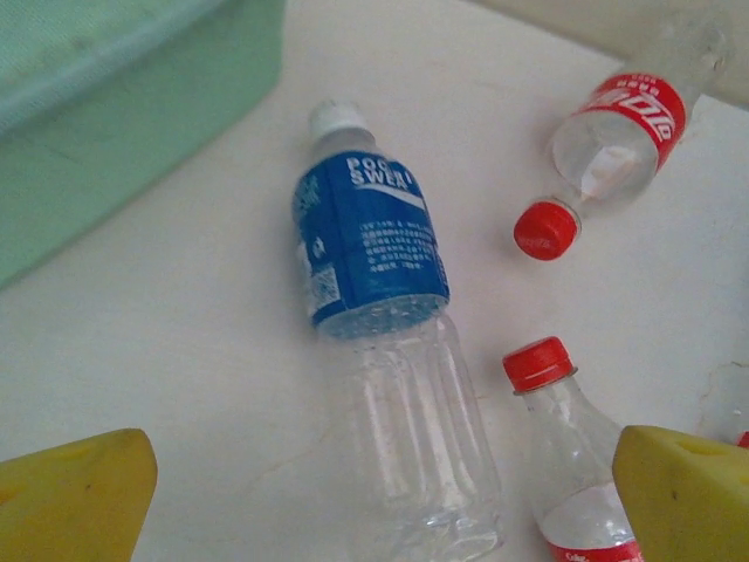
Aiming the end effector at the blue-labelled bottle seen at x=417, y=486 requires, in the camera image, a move down.
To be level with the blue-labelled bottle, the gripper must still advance 86 millimetres.
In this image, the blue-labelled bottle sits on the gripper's right.
